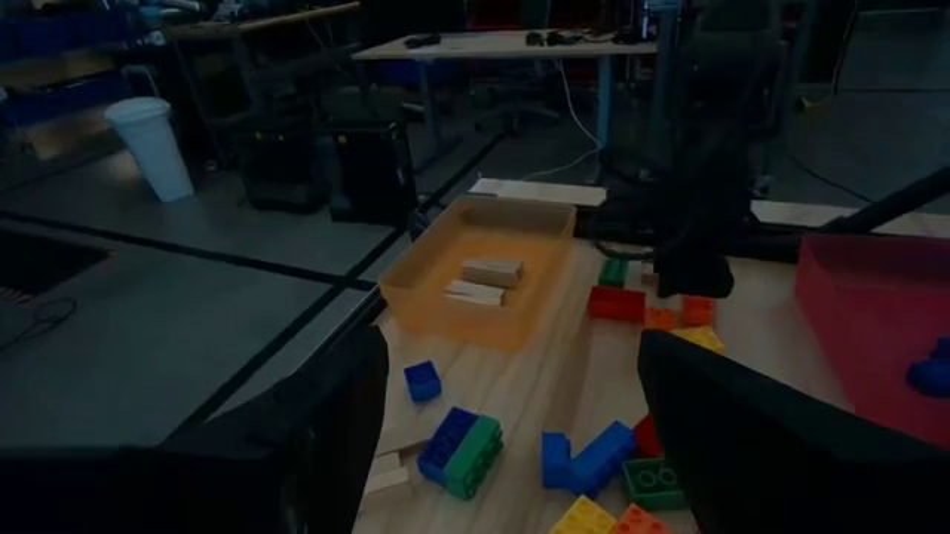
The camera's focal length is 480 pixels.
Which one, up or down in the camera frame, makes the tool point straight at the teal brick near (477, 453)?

Down.

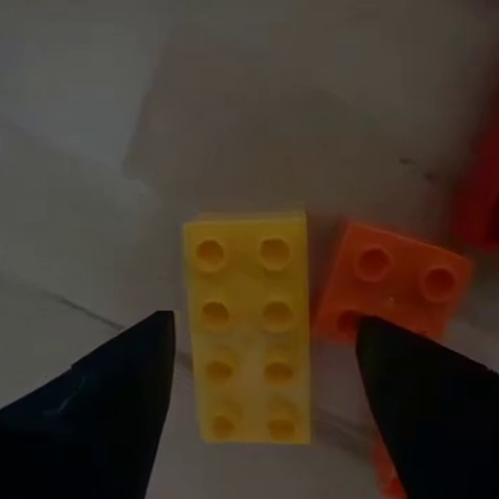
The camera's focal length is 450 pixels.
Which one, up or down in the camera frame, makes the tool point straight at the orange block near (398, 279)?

Up.

